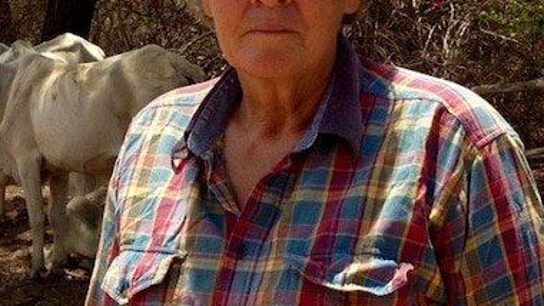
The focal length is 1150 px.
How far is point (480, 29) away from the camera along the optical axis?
8502mm

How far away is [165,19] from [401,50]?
1.91 metres

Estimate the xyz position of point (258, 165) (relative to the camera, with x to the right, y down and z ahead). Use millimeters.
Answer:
(-22, 19, 1857)

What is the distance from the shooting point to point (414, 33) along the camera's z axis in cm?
817

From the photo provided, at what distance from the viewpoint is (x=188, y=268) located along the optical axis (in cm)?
176

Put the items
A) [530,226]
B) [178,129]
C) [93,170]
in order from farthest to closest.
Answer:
[93,170], [178,129], [530,226]

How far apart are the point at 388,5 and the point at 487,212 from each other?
6.60m

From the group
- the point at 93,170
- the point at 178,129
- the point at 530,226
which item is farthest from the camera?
the point at 93,170

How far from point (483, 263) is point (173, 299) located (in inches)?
18.2

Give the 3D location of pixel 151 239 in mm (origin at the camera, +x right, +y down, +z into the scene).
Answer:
(-194, 139, 1837)

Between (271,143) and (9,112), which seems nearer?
(271,143)

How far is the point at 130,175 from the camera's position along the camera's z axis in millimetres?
1959

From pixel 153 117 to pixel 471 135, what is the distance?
0.60 meters

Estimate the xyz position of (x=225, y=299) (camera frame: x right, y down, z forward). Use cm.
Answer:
(-7, 22, 172)

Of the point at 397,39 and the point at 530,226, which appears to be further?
the point at 397,39

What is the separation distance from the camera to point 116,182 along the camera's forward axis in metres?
2.00

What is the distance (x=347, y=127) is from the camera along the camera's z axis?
1711 mm

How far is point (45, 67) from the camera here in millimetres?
7919

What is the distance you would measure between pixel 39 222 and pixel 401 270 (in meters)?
6.29

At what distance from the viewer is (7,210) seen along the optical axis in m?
9.96

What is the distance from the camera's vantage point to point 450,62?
7.97 meters

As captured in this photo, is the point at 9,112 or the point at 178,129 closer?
the point at 178,129

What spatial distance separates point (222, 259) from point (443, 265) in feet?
1.06
